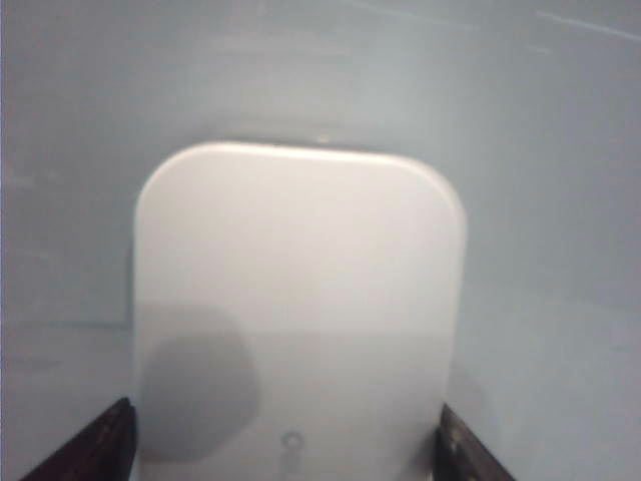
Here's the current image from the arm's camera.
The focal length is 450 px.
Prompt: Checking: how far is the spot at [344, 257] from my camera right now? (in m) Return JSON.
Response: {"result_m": 0.09}

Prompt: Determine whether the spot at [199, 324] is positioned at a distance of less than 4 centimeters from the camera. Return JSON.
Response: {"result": false}

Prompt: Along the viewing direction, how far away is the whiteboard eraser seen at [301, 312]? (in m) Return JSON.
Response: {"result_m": 0.09}

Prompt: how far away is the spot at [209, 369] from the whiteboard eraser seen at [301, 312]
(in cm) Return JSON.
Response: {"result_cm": 2}

